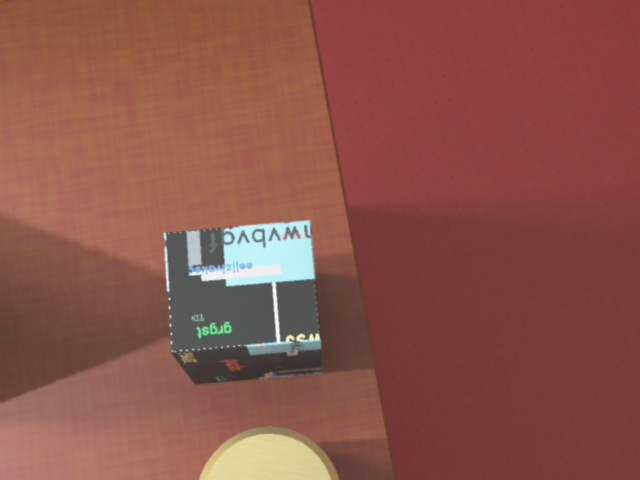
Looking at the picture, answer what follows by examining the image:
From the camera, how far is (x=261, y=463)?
63.4 cm

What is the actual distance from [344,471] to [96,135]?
10.28 inches

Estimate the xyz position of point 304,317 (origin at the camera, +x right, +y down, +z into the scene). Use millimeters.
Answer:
(-8, 40, 640)

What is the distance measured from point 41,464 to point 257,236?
0.691ft

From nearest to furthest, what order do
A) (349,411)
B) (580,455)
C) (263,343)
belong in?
(263,343), (349,411), (580,455)

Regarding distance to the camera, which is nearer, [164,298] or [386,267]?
[164,298]

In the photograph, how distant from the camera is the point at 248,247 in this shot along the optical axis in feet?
2.129

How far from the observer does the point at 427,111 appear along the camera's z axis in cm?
162.2

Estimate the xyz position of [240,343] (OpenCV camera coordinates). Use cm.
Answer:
(-4.0, 5.3, 63.7)

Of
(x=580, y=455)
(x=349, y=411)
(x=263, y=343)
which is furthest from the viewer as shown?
(x=580, y=455)

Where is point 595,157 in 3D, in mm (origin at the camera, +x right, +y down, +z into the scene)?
(353, -106, 1606)

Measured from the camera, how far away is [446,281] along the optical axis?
1.567 meters

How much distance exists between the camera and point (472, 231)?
5.193 feet

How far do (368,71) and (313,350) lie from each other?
1.011m

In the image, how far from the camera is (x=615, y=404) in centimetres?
152.9

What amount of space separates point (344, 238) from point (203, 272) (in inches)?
5.94

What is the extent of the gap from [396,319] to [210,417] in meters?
0.822

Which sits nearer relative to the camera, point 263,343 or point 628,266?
point 263,343

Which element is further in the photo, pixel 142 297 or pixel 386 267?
pixel 386 267

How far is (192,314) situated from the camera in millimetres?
641

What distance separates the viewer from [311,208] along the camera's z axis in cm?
78.0

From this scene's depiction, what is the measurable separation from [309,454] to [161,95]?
277mm

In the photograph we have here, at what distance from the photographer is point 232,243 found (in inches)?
25.57
